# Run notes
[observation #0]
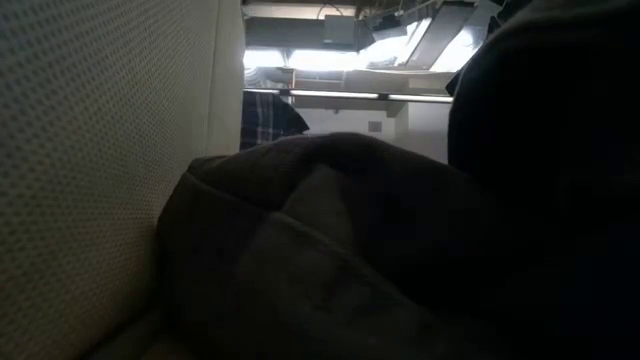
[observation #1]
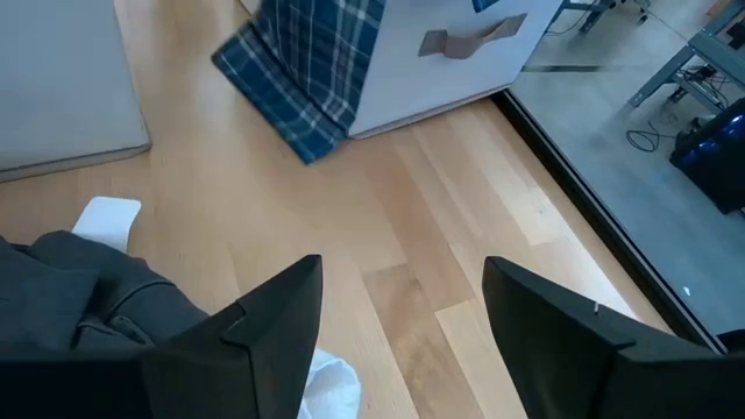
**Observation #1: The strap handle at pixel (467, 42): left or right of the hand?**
Right.

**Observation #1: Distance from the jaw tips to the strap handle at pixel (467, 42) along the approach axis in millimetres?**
Roughly 355 mm.

